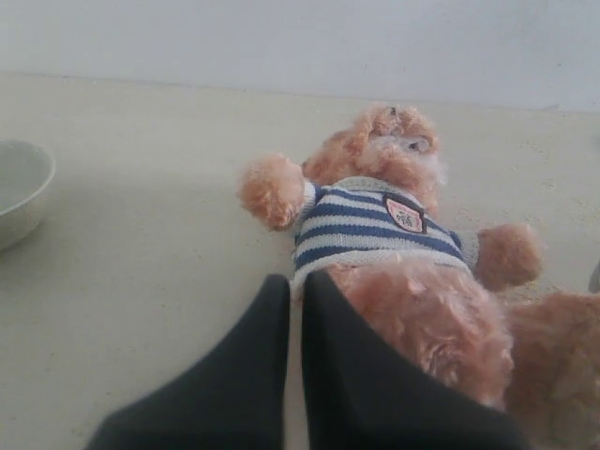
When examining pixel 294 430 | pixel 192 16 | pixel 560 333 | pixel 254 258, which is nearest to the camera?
pixel 560 333

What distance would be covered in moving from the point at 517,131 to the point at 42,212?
2.020 ft

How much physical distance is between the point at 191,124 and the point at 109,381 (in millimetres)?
395

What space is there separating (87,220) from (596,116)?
75.4 cm

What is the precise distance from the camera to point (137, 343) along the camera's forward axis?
13.12 inches

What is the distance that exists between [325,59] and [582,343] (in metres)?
0.596

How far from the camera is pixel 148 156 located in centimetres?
55.5

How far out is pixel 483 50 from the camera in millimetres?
694

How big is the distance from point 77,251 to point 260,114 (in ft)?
1.127

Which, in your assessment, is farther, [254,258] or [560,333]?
[254,258]

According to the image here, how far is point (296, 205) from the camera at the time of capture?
0.313 metres

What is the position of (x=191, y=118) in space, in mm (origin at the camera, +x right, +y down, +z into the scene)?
(-149, -120, 648)

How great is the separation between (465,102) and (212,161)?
1.430 ft

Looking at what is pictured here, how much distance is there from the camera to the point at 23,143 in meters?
0.438

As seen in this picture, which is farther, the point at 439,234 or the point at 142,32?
the point at 142,32

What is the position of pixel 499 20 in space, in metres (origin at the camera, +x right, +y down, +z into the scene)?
(0.287, -0.263, 0.666)

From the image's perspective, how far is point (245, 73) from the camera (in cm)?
73.4

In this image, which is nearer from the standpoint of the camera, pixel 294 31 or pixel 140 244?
pixel 140 244

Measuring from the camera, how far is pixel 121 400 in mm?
298

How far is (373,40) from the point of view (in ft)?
2.273

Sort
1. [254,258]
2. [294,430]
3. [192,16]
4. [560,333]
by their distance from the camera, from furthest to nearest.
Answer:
[192,16], [254,258], [294,430], [560,333]

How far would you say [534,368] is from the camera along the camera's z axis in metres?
0.205

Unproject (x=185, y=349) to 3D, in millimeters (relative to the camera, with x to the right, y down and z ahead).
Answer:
(-81, 104, 332)
